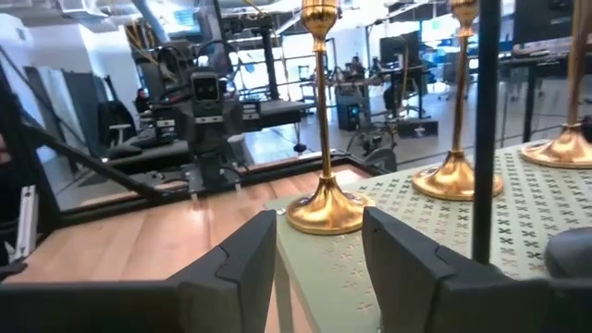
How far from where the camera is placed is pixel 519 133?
3448 mm

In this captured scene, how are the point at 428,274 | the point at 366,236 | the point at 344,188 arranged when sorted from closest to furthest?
1. the point at 428,274
2. the point at 366,236
3. the point at 344,188

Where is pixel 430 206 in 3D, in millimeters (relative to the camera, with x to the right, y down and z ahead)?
(101, 28, 219)

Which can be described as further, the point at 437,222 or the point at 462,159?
the point at 462,159

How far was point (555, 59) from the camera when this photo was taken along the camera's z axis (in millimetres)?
2174

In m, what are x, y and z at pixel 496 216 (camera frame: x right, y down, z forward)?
(0.133, 0.032, 0.195)

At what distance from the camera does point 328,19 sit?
0.661ft

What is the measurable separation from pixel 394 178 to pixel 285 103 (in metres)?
0.997

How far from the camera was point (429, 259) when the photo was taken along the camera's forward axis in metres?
0.068

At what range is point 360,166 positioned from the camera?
0.754m

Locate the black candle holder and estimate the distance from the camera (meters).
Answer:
[481, 129], 0.091 meters

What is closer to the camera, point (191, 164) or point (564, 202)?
point (564, 202)

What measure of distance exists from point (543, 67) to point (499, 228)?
286.8cm

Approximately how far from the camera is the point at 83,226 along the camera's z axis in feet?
2.114

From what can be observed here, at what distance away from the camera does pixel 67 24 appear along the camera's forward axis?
167.10 inches

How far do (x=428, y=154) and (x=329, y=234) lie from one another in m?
3.473

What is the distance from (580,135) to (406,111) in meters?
4.415

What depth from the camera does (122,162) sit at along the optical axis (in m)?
0.946
